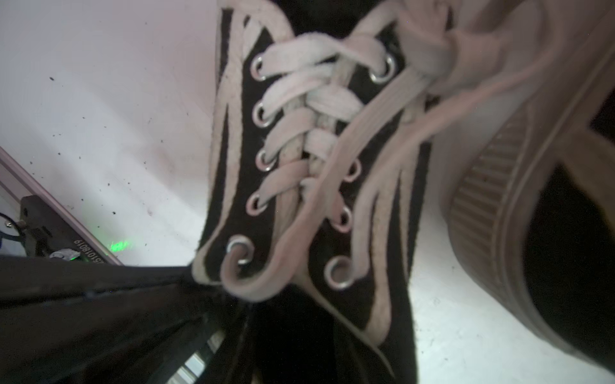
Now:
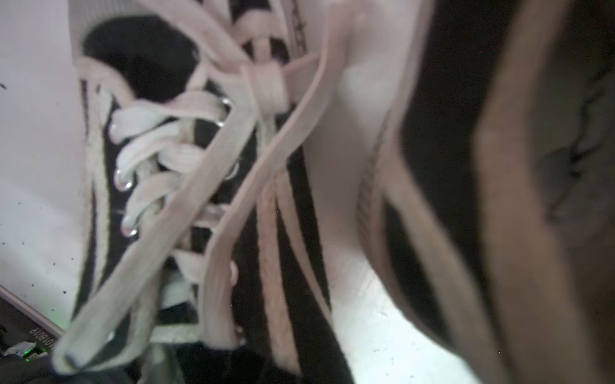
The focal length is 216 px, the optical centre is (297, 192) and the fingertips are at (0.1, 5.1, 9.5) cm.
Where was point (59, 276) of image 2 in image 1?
[111, 196]
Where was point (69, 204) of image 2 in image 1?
[142, 128]
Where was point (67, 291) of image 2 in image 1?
[116, 212]
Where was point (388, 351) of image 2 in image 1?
[430, 332]
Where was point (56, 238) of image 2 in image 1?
[120, 159]
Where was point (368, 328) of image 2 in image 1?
[417, 308]
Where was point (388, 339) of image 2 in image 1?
[433, 323]
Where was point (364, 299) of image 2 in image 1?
[416, 281]
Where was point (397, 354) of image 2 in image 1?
[439, 337]
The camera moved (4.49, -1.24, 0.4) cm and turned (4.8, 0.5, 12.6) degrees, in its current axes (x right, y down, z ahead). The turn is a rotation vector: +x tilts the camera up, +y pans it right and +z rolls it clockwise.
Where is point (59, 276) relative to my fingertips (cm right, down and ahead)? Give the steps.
Match in image 1: (111, 196)
Lens distortion: small
Without the rotation = (111, 196) rotated by (-4.8, -0.5, -12.6) degrees = (113, 256)
Disparity in x = 113 - 59 = 54 px
Pixels from centre = 113 - 297 = -184 px
Depth = (focal length × move right - pixels from centre × move ahead) / disparity = (216 × 4.49 - (-184) × 0.4) / 54 = (969.84 - (-73.6)) / 54 = 1043.44 / 54 = 19.3 cm
Right of the camera ≈ -21.4 cm
Down from the camera ≈ 7.1 cm
From the fingertips = (right, down, depth) - fingertips = (-21.4, 7.1, 19.3) - (0.1, 5.1, 9.5) = (-21.5, 2.0, 9.8) cm
Between the fingers? no
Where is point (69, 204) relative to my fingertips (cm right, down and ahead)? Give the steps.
Match in image 1: (142, 128)
Lens distortion: small
Without the rotation = (142, 128) rotated by (-4.8, -0.5, -12.6) degrees = (133, 182)
Disparity in x = 133 - 69 = 64 px
Pixels from centre = 133 - 297 = -164 px
Depth = (focal length × move right - pixels from centre × move ahead) / disparity = (216 × 4.49 - (-164) × 0.4) / 64 = (969.84 - (-65.6)) / 64 = 1035.44 / 64 = 16.2 cm
Right of the camera = (x - centre x) × depth / focal length = (69 - 297) × 16.2 / 216 = -17.1 cm
Down from the camera = (y - centre y) × depth / focal length = (204 - 192) × 16.2 / 216 = 0.9 cm
From the fingertips = (right, down, depth) - fingertips = (-17.1, 0.9, 16.2) - (0.1, 5.1, 9.5) = (-17.2, -4.2, 6.7) cm
Between the fingers? no
